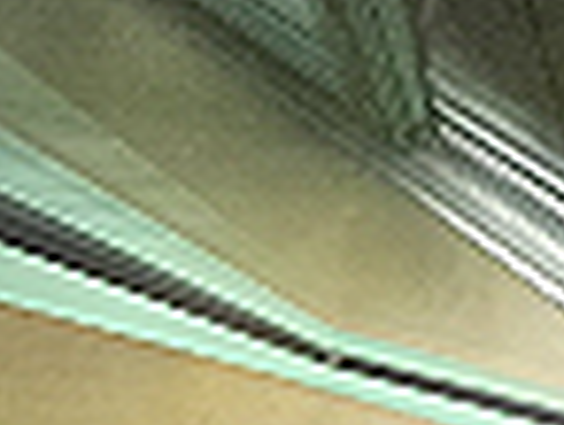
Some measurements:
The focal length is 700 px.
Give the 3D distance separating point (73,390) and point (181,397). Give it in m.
About 0.209 meters, straight-line.
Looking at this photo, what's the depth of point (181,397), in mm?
Roughly 1334 millimeters.
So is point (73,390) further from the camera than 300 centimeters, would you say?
No
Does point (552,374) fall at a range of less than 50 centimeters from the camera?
No
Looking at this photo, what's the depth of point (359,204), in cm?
112.9 centimeters from the camera.
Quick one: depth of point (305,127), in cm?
It's 119.8 centimeters away.
